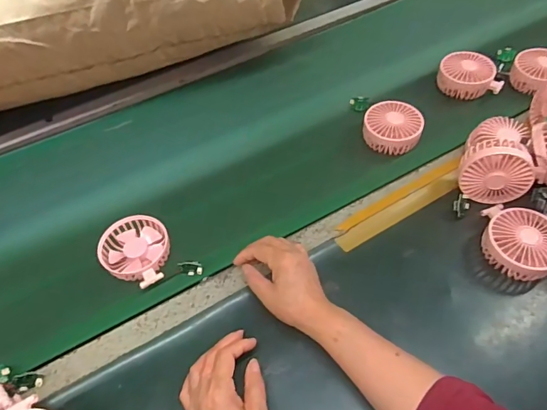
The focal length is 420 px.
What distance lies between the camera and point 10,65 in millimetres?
686

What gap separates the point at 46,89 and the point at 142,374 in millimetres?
528

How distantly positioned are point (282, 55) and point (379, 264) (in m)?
0.508

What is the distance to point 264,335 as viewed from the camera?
0.497m

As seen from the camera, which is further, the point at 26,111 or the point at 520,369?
the point at 26,111

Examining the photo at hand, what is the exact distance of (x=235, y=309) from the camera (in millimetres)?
508

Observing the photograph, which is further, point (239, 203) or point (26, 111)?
point (26, 111)

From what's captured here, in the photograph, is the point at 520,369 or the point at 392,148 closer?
the point at 520,369

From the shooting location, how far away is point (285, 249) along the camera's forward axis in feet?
1.669

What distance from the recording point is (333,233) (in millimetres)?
581

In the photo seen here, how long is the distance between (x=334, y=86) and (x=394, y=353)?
519mm

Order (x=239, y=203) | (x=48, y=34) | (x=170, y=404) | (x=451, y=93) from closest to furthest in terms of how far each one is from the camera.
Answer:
(x=170, y=404) → (x=239, y=203) → (x=48, y=34) → (x=451, y=93)

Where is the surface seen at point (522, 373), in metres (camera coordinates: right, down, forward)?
(0.290, 0.198, 0.489)

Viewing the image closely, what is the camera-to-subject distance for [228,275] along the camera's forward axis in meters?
0.551

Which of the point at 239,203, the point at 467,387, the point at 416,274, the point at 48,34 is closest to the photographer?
the point at 467,387

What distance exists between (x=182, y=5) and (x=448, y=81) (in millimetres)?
478

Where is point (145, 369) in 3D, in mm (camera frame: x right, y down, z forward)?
(-146, 189, 479)

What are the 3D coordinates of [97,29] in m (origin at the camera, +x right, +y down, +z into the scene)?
(-0.288, -0.287, 0.705)

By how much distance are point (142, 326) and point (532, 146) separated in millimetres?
564

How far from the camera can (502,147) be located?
1.808ft

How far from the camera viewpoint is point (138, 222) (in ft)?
1.951

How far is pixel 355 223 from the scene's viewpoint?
0.589m

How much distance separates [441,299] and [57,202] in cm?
58.9
